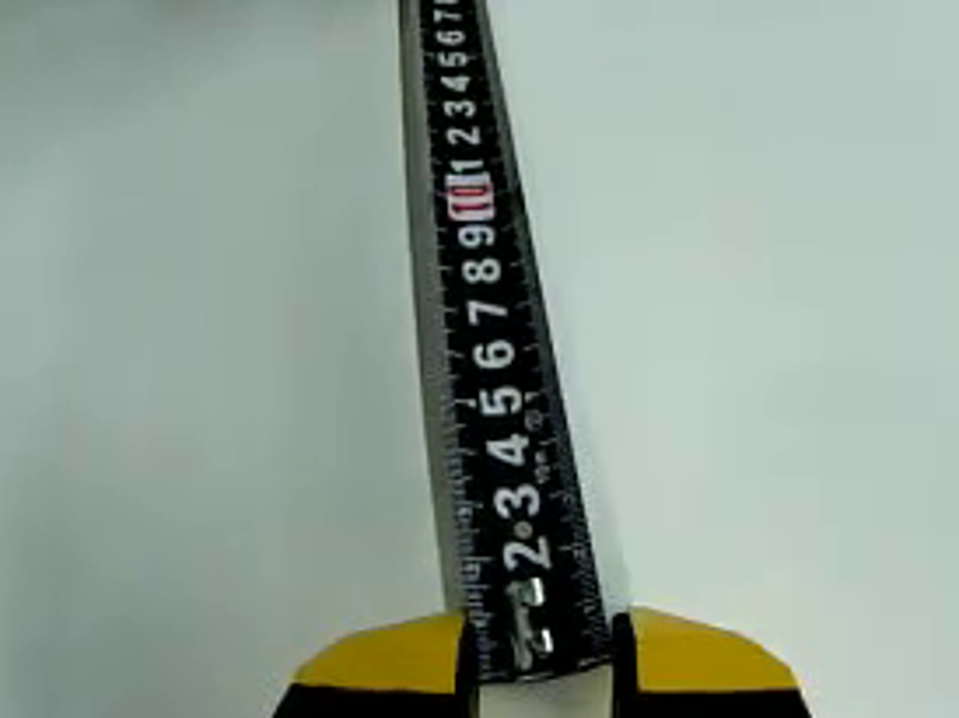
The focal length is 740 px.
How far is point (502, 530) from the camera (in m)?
0.119
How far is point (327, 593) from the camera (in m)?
0.128
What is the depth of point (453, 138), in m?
0.181
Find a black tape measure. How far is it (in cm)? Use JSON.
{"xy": [533, 614], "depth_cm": 11.1}
